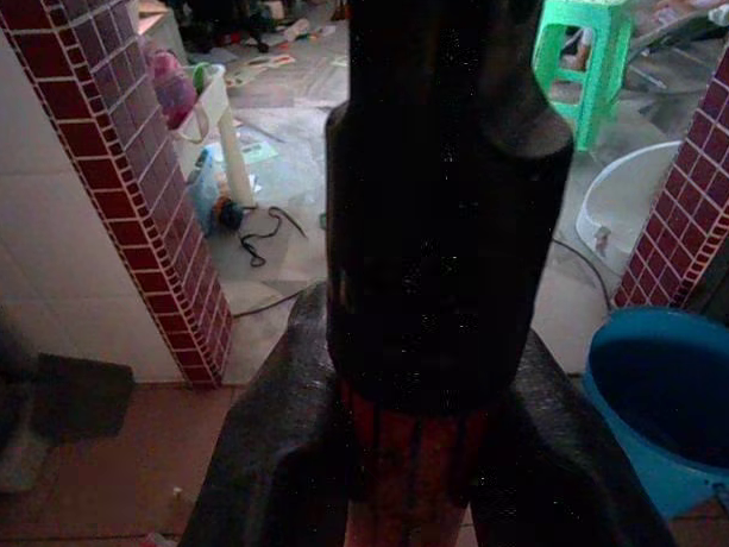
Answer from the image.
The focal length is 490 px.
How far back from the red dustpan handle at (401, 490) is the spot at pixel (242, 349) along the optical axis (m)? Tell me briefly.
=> Just about 0.915 m.
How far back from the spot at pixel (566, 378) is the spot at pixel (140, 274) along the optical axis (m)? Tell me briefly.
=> Just about 0.659 m.
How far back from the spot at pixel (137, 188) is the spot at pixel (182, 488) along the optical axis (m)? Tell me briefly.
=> Just about 0.156 m.
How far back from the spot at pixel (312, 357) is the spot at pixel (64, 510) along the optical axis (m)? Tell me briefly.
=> Just about 0.715 m.
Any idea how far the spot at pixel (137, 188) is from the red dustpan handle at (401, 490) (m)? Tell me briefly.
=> ~0.650 m
